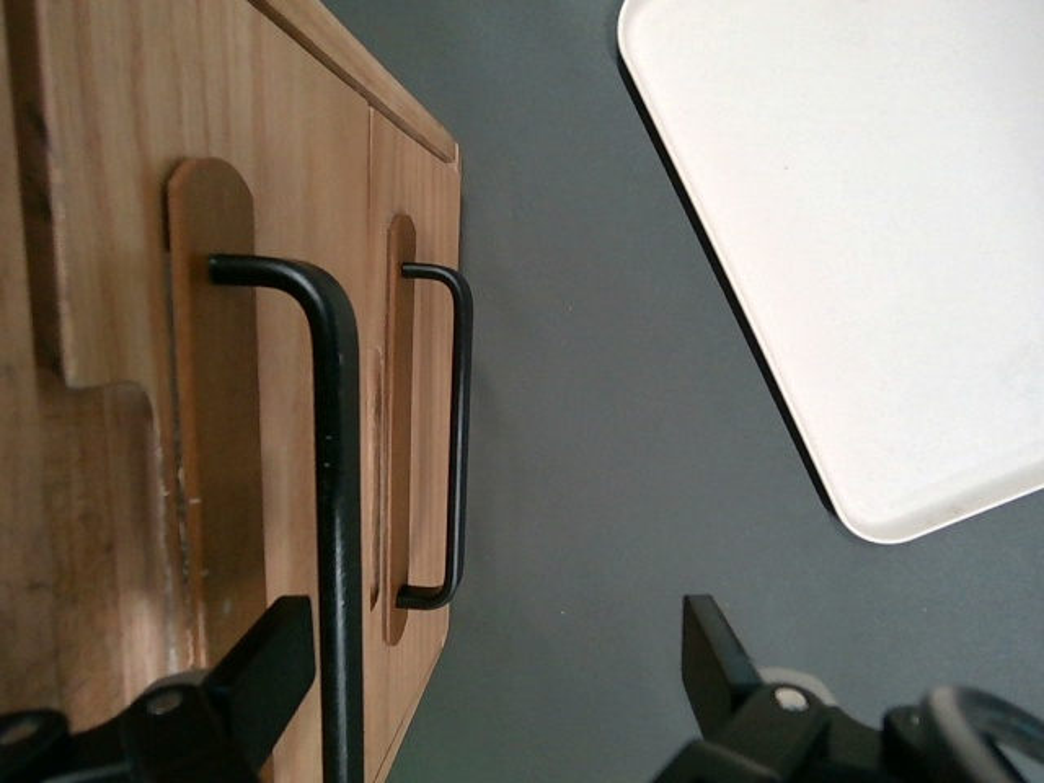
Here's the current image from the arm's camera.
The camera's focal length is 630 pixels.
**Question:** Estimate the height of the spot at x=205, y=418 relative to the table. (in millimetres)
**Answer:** Its height is 283 mm.

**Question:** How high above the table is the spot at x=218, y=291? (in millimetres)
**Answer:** Its height is 274 mm.

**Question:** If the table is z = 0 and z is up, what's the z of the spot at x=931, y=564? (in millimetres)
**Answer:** It's 0 mm up.

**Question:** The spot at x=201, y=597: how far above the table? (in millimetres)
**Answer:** It's 289 mm up.

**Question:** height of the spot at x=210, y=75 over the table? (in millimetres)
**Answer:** It's 269 mm up.

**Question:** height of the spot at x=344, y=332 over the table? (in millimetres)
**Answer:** It's 273 mm up.

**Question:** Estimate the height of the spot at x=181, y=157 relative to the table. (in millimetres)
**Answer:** It's 281 mm up.

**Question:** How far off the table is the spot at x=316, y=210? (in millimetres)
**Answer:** It's 212 mm up.

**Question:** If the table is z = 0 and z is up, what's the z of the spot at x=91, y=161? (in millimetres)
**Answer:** It's 307 mm up.

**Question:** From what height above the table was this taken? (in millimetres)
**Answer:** It's 416 mm up.

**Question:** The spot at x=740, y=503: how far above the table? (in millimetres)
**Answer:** It's 0 mm up.

